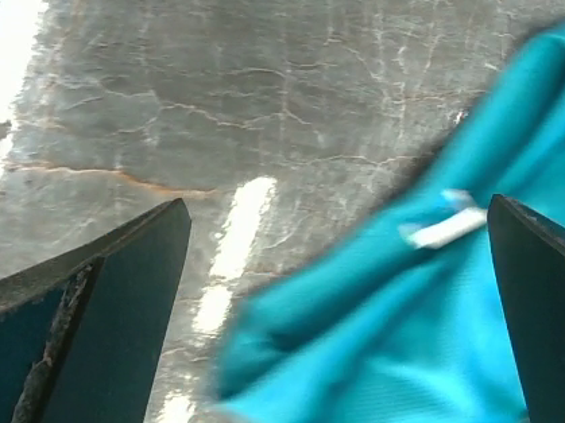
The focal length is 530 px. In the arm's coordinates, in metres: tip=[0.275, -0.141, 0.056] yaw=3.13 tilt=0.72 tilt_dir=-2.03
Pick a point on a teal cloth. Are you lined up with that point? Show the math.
Teal cloth: at (371, 357)
Where the gripper would land, going straight down: (292, 169)
Error right in the image ≈ 0.027 m
Error up in the image ≈ -0.078 m
Image right, in the arm's axes = (cos(yaw), sin(yaw)) = (cos(3.13), sin(3.13)) = (-1.000, 0.012)
Image up, in the arm's axes = (-sin(yaw), cos(yaw)) = (-0.012, -1.000)
Move = error right × image right + error up × image up = 0.027 × (-1.000, 0.012) + (-0.078) × (-0.012, -1.000) = (-0.026, 0.078) m
New position = tip + move = (0.275, -0.141) + (-0.026, 0.078) = (0.249, -0.063) m
Length of the move = √((-0.026)² + 0.078²) = 0.082 m
Lined up (within 0.02 m)? 0.082 ≥ 0.02, so no
